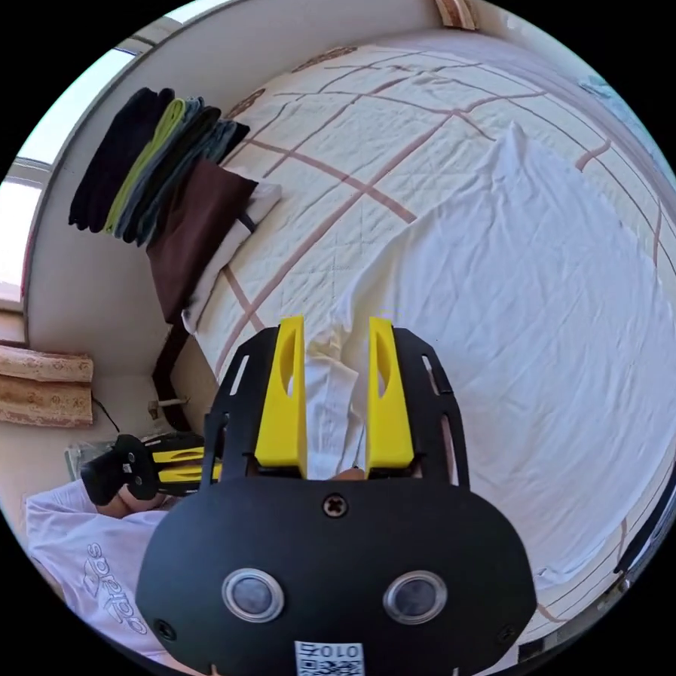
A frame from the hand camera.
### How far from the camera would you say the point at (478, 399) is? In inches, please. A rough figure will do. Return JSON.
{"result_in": 5}

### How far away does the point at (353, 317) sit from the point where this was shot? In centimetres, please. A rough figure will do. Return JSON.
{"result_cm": 18}

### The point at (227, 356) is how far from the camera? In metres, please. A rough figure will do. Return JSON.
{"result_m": 0.24}

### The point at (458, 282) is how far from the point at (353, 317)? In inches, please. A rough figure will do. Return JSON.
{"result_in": 4}

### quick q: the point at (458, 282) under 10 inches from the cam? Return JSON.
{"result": true}

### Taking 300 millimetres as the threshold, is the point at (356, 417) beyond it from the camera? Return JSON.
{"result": false}

